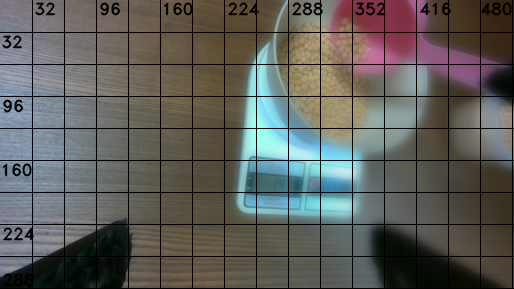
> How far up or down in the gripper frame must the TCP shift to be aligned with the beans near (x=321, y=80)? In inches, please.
up: 0.5
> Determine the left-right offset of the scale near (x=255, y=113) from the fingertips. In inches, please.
left: 0.1
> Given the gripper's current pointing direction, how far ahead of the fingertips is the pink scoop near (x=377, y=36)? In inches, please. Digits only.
6.8
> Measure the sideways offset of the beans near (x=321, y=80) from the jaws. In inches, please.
right: 2.7
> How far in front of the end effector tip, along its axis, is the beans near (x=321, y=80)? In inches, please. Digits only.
8.2
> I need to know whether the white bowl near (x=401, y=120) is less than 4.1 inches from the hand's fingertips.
no
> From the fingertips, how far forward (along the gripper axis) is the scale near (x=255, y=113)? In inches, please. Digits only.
7.9
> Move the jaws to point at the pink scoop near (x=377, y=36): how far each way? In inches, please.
right: 4.1; up: 2.3
